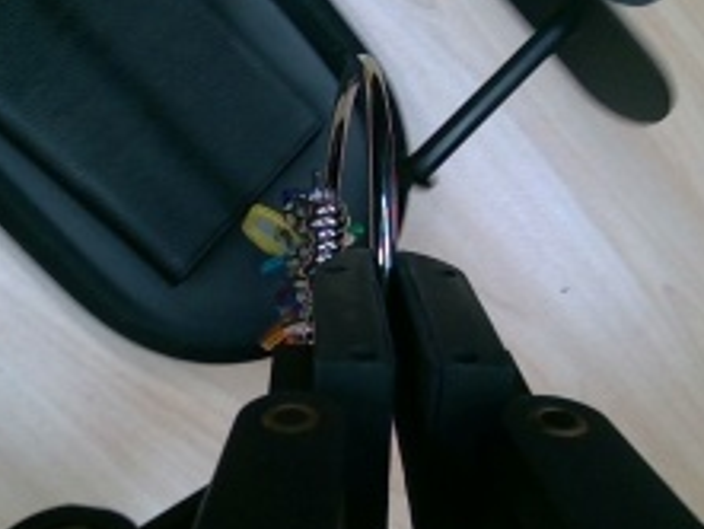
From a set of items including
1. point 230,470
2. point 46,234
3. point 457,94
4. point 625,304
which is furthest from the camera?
point 625,304

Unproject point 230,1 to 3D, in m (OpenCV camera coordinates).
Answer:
(-0.051, -0.111, 0.294)

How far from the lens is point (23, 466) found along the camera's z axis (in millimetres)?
296

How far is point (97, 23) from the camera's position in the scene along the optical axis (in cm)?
28.6

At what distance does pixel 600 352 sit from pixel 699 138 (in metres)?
0.11

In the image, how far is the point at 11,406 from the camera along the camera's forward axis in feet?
0.96

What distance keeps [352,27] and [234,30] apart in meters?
0.05

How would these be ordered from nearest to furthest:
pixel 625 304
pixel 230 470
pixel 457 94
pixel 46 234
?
1. pixel 230 470
2. pixel 46 234
3. pixel 457 94
4. pixel 625 304

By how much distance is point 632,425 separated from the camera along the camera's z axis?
1.131 feet

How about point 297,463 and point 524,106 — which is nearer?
point 297,463

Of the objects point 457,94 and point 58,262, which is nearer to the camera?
point 58,262

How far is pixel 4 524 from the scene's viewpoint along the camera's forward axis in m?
0.30

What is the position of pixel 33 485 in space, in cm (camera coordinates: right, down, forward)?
(-14.2, 9.8, 29.7)

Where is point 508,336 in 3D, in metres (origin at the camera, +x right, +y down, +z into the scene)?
(0.074, 0.034, 0.330)

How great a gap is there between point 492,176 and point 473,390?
25.3 cm

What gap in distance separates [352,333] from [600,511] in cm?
3.6

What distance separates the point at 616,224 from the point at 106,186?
23.4 centimetres

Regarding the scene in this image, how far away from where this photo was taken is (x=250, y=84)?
298 mm

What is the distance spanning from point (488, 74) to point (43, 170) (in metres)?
0.20

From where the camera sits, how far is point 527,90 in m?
0.32

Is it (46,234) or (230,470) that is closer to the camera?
(230,470)

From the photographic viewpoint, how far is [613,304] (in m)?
0.34

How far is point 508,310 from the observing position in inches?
12.94
